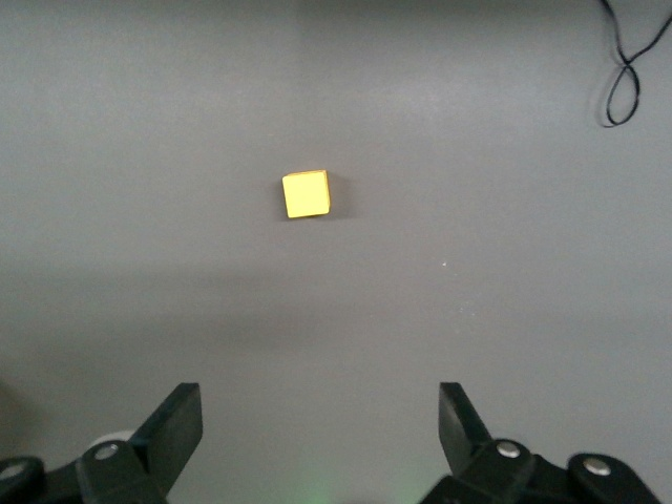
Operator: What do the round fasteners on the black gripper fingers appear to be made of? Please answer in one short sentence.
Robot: The round fasteners appear to be made of metal.
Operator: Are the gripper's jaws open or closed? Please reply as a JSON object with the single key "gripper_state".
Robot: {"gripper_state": "open"}
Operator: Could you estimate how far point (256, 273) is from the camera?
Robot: 0.566 m.
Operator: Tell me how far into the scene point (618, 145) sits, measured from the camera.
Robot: 0.522 m.
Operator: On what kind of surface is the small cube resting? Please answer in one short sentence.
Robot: The small cube is resting on a plain grey surface.
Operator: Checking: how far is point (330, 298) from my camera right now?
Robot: 0.575 m.
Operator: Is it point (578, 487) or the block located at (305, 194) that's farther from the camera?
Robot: The block located at (305, 194).
